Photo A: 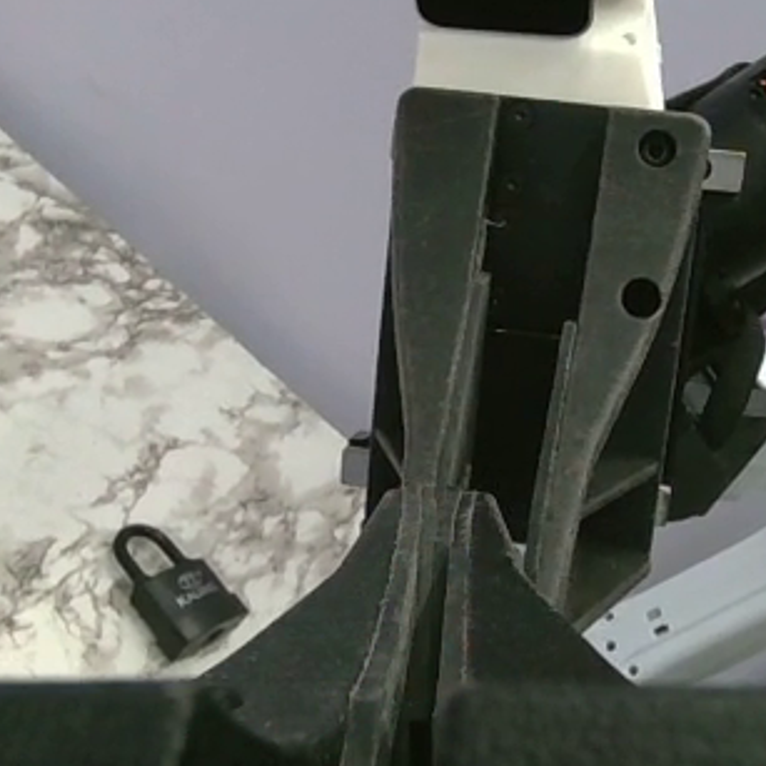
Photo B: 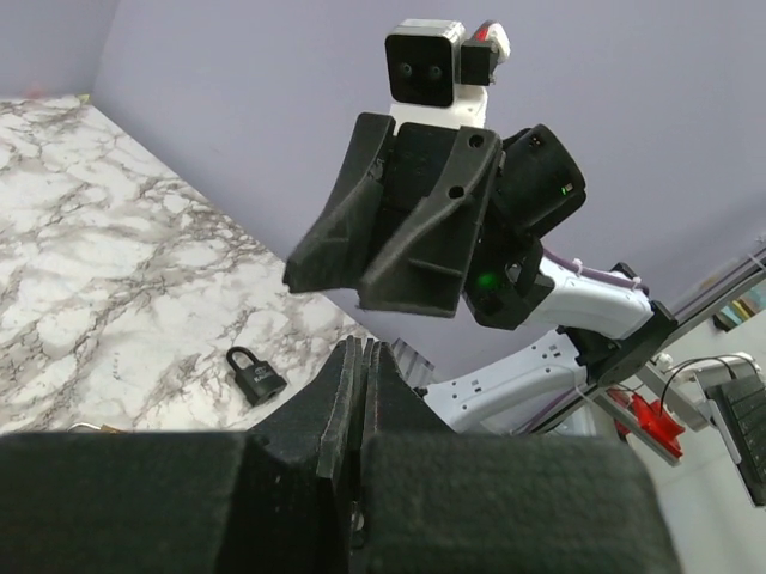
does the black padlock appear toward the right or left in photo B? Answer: Left.
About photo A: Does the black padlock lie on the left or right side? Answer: Left.
